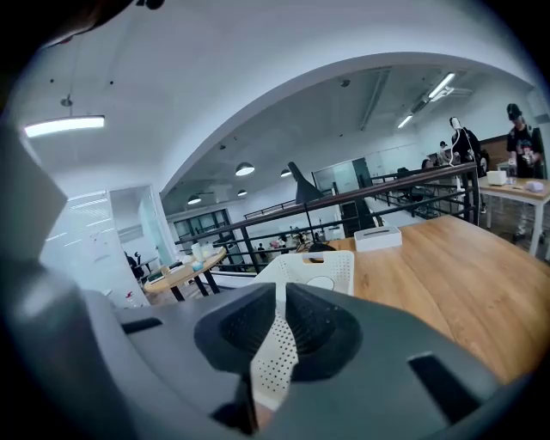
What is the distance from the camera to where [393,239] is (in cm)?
46.8

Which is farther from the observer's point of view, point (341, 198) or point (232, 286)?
point (232, 286)

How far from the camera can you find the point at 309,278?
0.407 m

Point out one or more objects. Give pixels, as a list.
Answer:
- basket wall (322, 262)

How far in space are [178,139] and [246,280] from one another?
2.592 meters

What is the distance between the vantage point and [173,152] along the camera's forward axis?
1772mm

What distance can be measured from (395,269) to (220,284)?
2.326 m

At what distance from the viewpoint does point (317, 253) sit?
1.252ft

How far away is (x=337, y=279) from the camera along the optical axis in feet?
1.169

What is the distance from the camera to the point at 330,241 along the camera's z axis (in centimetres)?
78.0

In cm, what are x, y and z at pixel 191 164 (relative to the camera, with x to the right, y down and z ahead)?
(-147.1, -89.9, 180.6)

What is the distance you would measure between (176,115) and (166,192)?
1707 mm

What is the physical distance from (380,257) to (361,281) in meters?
0.165

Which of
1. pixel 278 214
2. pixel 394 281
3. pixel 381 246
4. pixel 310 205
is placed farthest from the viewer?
pixel 278 214

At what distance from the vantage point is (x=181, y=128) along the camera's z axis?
1.559 meters

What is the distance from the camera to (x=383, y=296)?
27.7 cm

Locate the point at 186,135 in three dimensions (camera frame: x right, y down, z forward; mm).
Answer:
(-1437, -1288, 1537)

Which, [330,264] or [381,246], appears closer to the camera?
[330,264]
